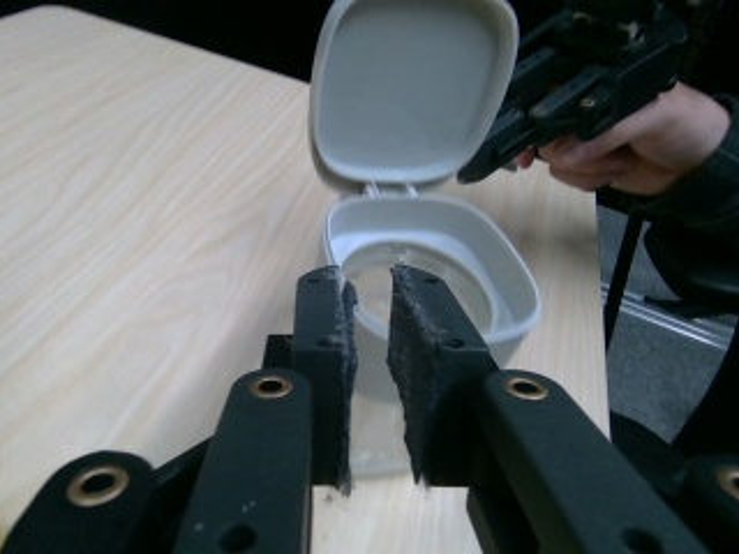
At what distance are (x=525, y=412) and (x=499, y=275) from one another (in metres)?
0.139

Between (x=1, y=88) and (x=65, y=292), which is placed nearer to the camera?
(x=65, y=292)

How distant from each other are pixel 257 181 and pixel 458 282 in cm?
21.1

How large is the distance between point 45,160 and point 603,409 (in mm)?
396

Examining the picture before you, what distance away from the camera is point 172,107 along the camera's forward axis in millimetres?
420

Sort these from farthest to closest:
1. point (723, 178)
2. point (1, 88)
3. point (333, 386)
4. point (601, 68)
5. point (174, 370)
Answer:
point (1, 88) > point (723, 178) > point (601, 68) > point (174, 370) > point (333, 386)

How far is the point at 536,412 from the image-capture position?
0.221 feet

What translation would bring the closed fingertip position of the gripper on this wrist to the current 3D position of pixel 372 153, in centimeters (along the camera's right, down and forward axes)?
(0.2, -5.8, 9.3)

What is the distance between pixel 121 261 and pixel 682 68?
1.072ft

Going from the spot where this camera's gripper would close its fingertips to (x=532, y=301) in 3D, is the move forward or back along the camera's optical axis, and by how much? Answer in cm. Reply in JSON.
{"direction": "forward", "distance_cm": 6.8}

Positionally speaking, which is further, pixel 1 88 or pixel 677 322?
pixel 677 322

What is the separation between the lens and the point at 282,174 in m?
0.383

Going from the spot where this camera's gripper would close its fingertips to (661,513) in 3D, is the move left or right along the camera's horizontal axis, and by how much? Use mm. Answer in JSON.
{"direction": "right", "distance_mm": 30}

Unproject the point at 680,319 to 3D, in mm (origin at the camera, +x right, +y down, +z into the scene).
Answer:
(824, 114, 1413)

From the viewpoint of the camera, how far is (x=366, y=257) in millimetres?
211

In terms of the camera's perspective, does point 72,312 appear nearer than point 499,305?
No

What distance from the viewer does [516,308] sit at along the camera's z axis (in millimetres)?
189

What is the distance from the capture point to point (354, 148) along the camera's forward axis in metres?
0.202

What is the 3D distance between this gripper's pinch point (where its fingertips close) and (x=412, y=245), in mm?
108

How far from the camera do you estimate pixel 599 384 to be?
0.306 meters

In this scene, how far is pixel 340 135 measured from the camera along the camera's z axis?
0.641ft

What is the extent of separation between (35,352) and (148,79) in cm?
31.0

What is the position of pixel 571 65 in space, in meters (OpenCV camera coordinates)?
(0.108, -0.114, 0.281)

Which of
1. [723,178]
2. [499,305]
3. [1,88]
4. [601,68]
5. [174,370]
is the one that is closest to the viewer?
[499,305]

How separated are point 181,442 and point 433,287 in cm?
16.8

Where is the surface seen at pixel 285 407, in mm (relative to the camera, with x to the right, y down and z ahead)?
(-11, 18, 67)

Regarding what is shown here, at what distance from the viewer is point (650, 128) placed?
288 millimetres
